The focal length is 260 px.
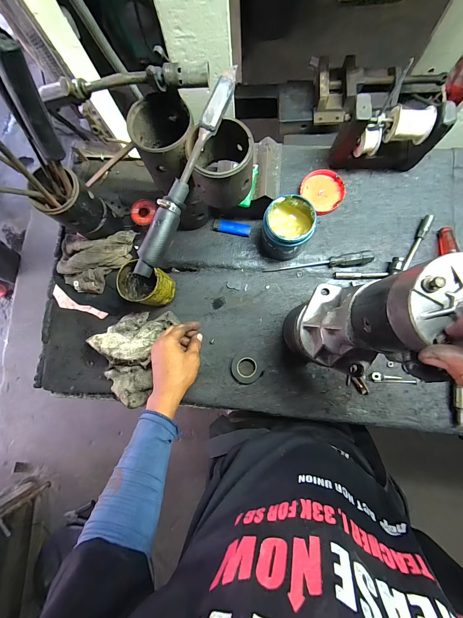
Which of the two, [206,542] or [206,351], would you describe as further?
[206,351]

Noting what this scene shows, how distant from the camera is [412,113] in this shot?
0.454 meters

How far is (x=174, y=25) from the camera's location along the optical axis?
0.480 m

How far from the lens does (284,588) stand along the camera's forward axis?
6.98 inches

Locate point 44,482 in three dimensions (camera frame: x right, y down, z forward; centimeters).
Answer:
(-96.6, 89.6, 134.6)

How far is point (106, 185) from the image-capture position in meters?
0.593

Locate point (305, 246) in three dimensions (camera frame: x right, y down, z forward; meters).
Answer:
(0.156, -0.132, 0.548)

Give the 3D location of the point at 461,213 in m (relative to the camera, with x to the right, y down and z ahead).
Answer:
(0.478, -0.198, 0.543)

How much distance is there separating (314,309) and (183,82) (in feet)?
1.127

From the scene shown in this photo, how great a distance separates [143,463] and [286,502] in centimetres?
20.4

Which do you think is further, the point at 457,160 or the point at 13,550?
the point at 13,550

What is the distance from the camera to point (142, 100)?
0.358 m

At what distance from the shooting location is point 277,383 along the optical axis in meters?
0.523

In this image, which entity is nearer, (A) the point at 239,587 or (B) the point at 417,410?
(A) the point at 239,587

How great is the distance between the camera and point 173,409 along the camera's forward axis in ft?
1.320

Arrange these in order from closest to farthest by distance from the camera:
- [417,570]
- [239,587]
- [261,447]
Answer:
[239,587]
[417,570]
[261,447]

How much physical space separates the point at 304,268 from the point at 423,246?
23.9 cm

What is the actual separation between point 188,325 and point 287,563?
1.129 ft

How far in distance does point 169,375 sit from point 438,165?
685 mm

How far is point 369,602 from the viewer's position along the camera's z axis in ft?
0.579

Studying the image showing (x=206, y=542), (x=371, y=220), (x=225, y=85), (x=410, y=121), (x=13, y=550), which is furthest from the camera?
(x=13, y=550)

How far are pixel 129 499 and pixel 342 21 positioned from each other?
2.453 m

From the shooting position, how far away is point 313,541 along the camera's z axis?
208mm
